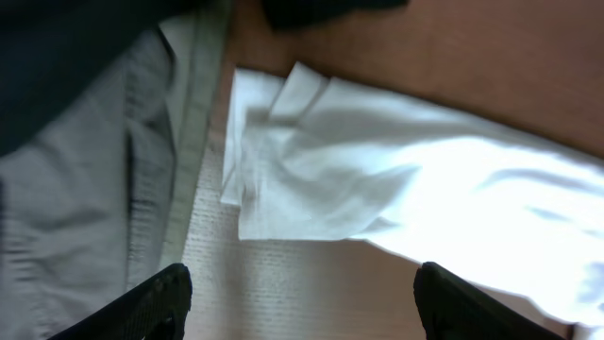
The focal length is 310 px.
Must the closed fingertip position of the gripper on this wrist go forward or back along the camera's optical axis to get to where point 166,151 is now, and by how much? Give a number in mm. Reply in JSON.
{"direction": "forward", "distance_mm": 97}

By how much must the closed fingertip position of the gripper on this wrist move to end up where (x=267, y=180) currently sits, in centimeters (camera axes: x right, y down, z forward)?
(-2.7, -2.6, 13.7)

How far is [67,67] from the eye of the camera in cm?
14.7

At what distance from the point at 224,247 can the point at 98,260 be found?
84 mm

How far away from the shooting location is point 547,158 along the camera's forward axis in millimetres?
273

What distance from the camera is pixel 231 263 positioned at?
250mm

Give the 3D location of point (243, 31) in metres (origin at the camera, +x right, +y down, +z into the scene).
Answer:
(-0.039, -0.089, 0.195)

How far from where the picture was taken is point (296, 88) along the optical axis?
21.1cm

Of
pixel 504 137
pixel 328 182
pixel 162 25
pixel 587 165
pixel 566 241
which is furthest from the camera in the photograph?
pixel 566 241

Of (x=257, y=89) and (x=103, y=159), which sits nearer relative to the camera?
(x=103, y=159)

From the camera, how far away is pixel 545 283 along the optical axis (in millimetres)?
318

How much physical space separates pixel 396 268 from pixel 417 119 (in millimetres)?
141

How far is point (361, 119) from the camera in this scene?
8.93 inches

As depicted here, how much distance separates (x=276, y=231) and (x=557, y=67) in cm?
26.7

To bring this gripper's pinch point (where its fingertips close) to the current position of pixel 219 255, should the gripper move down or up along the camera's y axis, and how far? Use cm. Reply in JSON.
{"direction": "down", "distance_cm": 3.4}

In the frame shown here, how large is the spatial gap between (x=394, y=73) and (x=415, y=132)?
4.9cm

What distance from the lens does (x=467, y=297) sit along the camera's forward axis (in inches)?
2.71

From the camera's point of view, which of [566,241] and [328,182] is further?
[566,241]

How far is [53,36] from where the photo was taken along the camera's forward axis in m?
0.14

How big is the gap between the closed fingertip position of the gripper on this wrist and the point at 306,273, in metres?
0.18

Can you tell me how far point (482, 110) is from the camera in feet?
0.82

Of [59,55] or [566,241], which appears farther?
[566,241]

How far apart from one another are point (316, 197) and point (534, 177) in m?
0.20

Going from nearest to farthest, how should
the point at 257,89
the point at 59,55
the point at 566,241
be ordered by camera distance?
1. the point at 59,55
2. the point at 257,89
3. the point at 566,241

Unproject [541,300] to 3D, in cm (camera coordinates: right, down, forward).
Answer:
(24.9, 13.7, 31.9)

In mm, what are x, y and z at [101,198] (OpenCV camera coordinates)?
(-125, 17, 186)

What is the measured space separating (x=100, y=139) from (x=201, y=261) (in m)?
0.12
